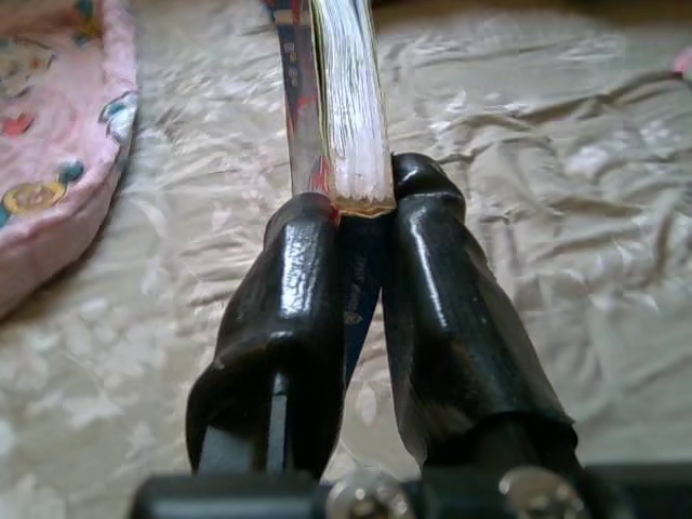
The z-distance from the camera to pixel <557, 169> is 604 mm.
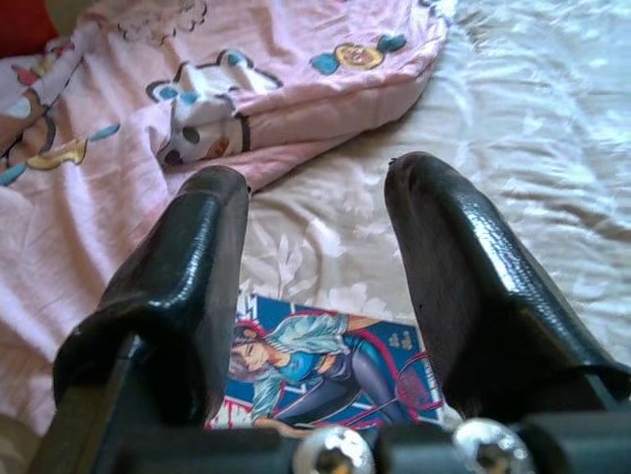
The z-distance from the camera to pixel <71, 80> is 589 mm.
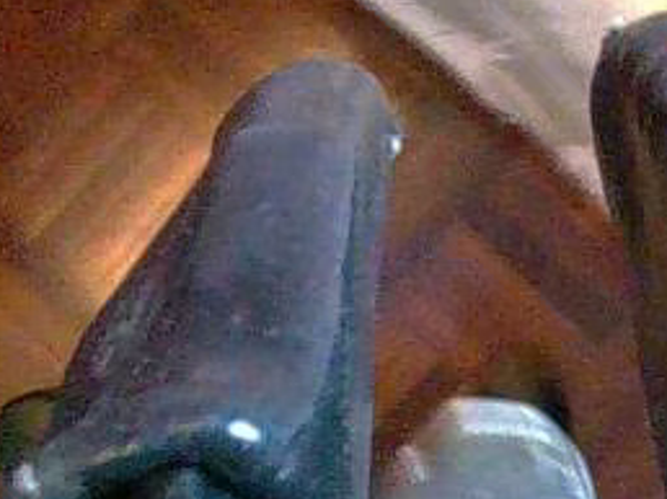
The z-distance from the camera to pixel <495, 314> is 683 mm.
